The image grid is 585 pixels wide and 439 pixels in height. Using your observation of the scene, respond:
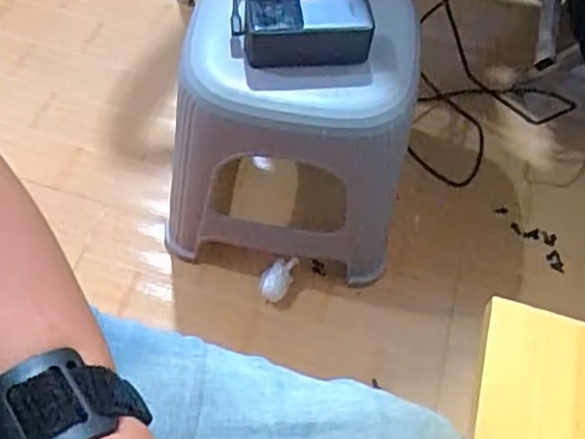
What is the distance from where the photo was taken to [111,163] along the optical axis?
3.284 ft

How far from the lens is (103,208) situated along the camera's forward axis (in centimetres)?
93.8

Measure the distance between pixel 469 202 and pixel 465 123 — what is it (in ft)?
0.47

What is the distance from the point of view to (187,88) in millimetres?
698

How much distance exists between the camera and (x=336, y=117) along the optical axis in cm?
70.5

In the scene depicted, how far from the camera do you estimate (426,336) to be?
86.6 cm

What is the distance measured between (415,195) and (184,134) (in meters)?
0.35

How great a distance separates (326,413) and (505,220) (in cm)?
65.4

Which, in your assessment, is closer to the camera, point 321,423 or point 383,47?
point 321,423

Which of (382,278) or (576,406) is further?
(382,278)

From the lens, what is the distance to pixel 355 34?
2.263 ft

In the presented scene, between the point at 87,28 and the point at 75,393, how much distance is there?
1063mm

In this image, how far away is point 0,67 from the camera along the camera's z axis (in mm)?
1108

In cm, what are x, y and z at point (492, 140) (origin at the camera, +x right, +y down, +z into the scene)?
(30.8, -12.2, 102.9)

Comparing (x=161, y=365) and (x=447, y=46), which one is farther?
(x=447, y=46)

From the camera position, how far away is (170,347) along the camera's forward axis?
408 mm

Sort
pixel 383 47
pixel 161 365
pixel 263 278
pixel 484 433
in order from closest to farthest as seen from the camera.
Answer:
1. pixel 484 433
2. pixel 161 365
3. pixel 383 47
4. pixel 263 278

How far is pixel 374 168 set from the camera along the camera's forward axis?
76.8 centimetres

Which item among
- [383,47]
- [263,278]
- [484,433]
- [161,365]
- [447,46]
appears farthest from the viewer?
[447,46]

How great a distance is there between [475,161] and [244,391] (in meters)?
0.71

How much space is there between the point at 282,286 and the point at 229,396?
0.49 m

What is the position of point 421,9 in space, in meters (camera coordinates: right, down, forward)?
(0.177, -0.288, 0.908)

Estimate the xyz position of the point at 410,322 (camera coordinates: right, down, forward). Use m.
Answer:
(0.155, 0.135, 0.877)
